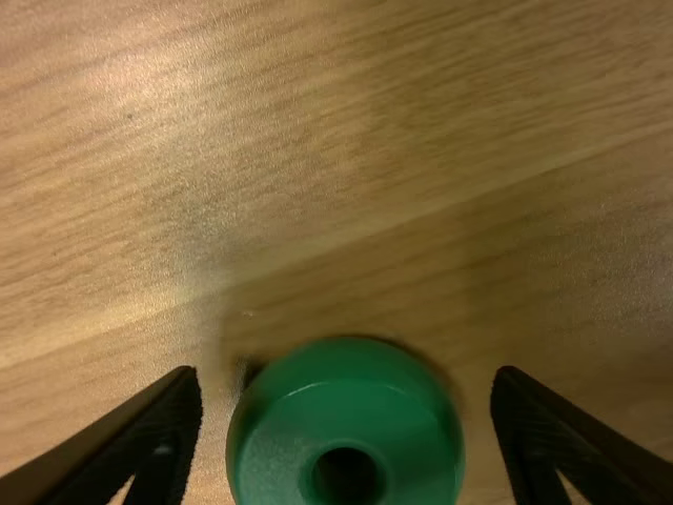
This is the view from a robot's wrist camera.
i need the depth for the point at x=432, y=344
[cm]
I'd say 10.7 cm.
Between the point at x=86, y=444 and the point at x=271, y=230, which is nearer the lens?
I'd say the point at x=86, y=444.
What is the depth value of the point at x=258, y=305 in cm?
Estimated at 10.5 cm.
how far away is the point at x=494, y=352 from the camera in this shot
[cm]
The camera is 10.7 cm from the point at x=494, y=352.
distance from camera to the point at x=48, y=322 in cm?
Looks like 10.5 cm.
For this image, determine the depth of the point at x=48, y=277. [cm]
The point at x=48, y=277 sits about 10.3 cm away.
